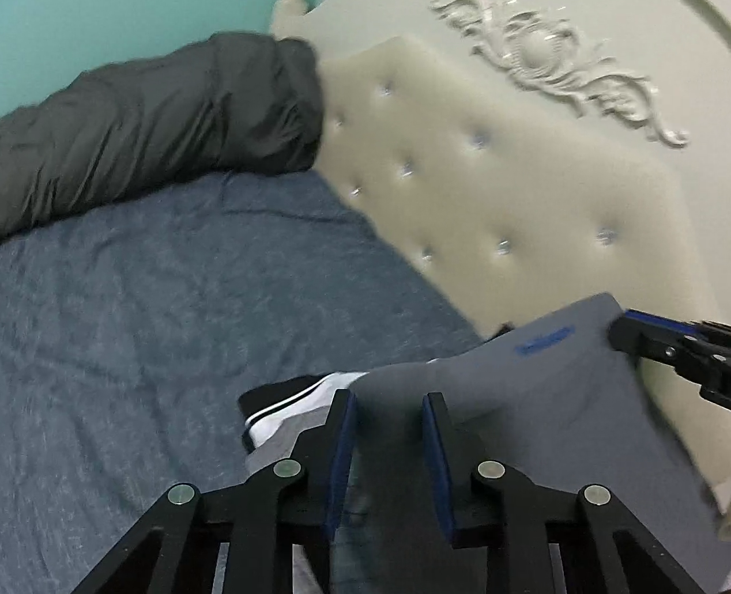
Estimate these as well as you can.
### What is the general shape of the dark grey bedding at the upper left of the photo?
It has a long, roughly cylindrical shape, like a bolster.

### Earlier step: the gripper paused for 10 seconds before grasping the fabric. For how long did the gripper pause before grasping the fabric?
10 seconds

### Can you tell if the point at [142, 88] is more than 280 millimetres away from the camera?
yes

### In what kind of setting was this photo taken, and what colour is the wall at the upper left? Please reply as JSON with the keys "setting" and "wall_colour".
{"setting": "bedroom", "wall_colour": "teal"}

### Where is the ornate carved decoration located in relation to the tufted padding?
The carved decoration is on the frame above the tufted padding.

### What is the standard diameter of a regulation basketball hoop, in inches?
A regulation basketball hoop has an inside diameter of 18 inches.

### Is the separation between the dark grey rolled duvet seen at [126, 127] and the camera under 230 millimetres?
no

